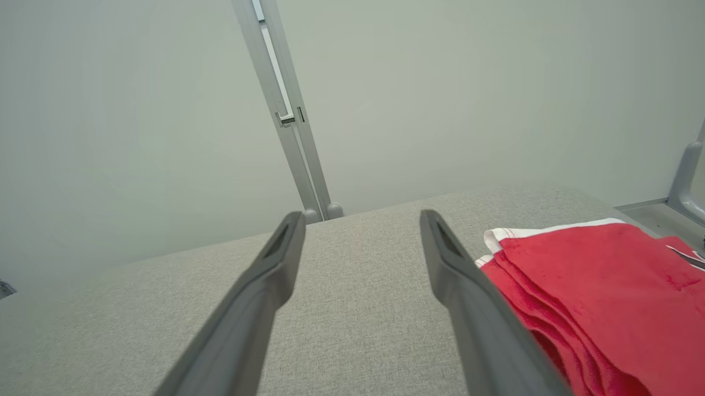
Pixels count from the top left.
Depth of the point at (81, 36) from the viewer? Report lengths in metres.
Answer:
0.555 m
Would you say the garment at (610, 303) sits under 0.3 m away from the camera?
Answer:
Yes
